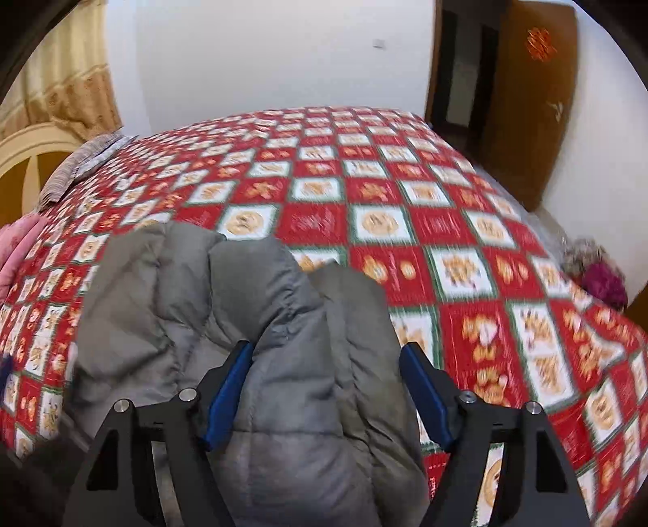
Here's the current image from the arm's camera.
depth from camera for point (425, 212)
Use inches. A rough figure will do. about 14 in
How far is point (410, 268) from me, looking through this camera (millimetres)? about 284 mm
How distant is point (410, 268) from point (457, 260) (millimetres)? about 71 mm
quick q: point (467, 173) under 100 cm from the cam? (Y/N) Y
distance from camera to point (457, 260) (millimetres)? about 291 mm
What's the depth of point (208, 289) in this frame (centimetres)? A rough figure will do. about 12 cm
